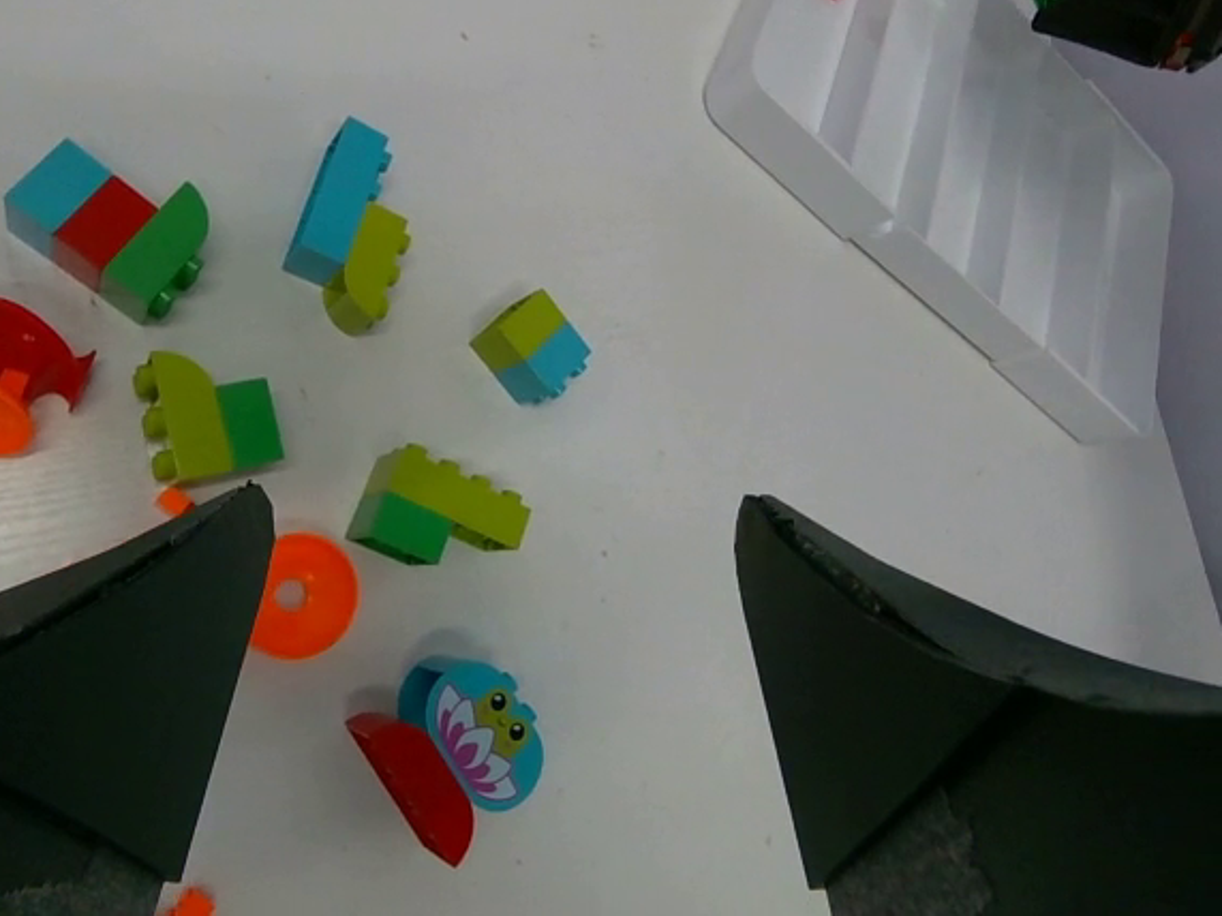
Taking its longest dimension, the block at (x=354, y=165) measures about 0.07 metres.
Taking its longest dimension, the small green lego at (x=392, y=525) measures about 0.04 metres.
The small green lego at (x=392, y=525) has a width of 0.02 metres.
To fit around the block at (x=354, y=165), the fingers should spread 0.02 metres.
